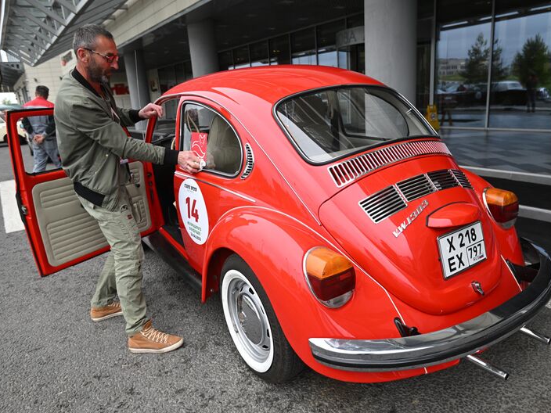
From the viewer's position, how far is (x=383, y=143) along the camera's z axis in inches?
97.1

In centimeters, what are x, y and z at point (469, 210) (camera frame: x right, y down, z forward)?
(106, 2, 215)

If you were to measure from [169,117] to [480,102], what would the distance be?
41.0ft

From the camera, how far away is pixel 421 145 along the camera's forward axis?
2577 mm

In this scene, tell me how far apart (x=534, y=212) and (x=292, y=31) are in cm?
1495

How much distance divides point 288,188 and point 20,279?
11.6 ft

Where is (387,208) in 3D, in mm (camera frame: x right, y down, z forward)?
(599, 10, 2100)

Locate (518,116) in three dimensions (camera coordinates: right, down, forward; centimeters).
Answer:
(746, -277, 1201)

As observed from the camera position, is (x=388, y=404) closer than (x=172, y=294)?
Yes

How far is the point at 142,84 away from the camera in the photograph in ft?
72.7

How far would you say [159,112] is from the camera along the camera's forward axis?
10.9ft

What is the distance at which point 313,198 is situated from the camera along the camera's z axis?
2137 millimetres

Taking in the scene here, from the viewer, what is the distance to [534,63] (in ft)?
37.4

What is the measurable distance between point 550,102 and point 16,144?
1322cm

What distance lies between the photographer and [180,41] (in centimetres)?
1853

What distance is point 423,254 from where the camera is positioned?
201 centimetres

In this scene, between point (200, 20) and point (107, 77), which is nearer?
point (107, 77)

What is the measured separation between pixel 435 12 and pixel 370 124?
12647 mm

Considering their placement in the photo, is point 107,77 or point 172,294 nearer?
point 107,77

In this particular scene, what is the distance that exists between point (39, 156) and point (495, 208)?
27.1 ft

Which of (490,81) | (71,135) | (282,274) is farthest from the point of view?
(490,81)

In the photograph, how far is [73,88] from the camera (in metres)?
2.59

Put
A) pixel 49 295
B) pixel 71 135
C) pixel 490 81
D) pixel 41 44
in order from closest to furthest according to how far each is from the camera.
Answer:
1. pixel 71 135
2. pixel 49 295
3. pixel 490 81
4. pixel 41 44
